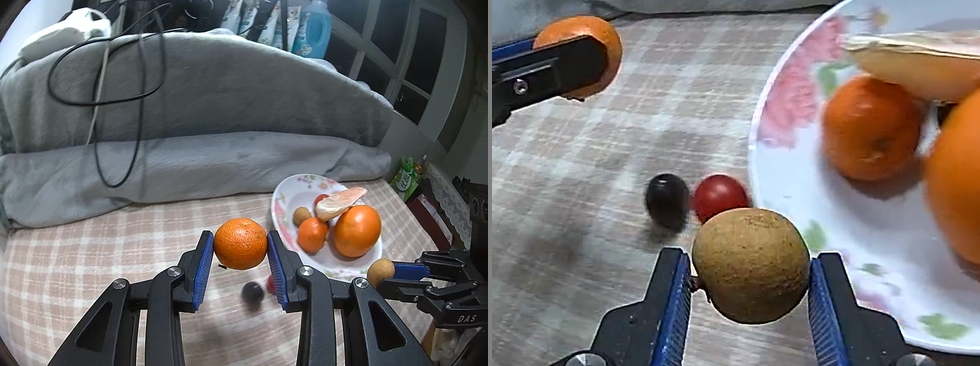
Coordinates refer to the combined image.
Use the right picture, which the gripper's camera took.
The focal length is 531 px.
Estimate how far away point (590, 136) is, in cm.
29.8
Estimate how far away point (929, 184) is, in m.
0.156
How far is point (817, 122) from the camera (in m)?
0.219
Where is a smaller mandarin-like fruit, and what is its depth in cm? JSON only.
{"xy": [871, 126], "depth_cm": 18.5}
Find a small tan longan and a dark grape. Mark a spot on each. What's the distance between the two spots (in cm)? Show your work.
Small tan longan: at (750, 268), depth: about 11.0 cm
Dark grape: at (667, 198), depth: about 22.8 cm
Difference in the image plane: about 3.4 cm
Depth difference = 22.8 - 11.0 = 11.8 cm
Distance = sqrt(difference in the image plane^2 + depth difference^2) = sqrt(3.4^2 + 11.8^2) = 12.3 cm
